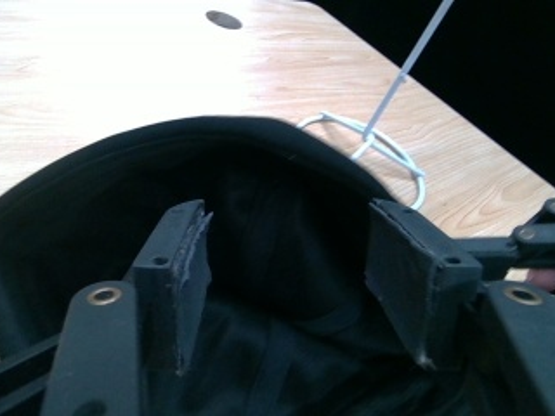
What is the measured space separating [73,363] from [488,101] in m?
1.241

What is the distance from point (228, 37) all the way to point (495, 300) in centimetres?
46.1

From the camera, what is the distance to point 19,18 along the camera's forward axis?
0.330 meters

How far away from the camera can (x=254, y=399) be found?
7.03 inches

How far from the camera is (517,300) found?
0.067 m

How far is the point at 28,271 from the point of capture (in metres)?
0.164

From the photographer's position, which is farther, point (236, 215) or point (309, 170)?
point (236, 215)

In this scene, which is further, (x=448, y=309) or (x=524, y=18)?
(x=524, y=18)

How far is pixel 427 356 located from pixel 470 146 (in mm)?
469

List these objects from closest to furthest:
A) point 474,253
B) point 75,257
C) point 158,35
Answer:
point 474,253 → point 75,257 → point 158,35

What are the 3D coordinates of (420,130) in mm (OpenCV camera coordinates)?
(171, -93, 467)

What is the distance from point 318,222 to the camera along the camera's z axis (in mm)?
179

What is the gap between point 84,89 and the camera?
0.294 metres

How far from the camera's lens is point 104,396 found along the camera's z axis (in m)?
0.046

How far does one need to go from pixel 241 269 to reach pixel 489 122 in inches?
44.73

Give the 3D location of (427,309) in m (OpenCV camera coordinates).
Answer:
(0.030, 0.021, 0.079)

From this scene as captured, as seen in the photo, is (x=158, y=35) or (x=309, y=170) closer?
(x=309, y=170)

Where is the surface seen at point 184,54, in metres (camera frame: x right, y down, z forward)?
(-0.098, -0.162, 0.390)

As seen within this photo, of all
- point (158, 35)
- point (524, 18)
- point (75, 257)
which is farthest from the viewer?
point (524, 18)

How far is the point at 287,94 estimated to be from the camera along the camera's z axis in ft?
1.343

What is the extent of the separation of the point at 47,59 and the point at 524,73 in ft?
3.630

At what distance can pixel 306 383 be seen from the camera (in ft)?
0.612

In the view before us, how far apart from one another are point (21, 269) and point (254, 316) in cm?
11.3
